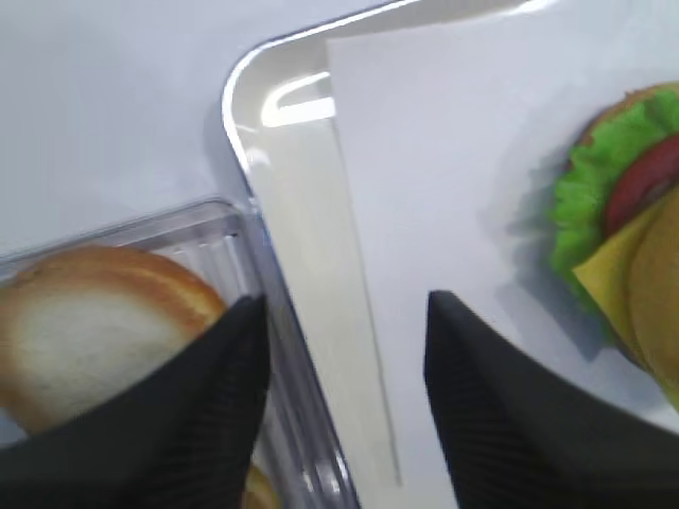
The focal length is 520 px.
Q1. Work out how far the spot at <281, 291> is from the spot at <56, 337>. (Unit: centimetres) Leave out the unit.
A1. 8.5

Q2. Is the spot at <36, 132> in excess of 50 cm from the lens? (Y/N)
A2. N

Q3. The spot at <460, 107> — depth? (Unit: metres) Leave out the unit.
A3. 0.237

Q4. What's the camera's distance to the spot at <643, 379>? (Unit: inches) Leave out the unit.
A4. 9.9

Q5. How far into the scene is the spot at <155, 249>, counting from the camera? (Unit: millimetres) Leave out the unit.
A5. 202

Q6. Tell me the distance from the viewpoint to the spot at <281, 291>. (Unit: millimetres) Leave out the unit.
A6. 221

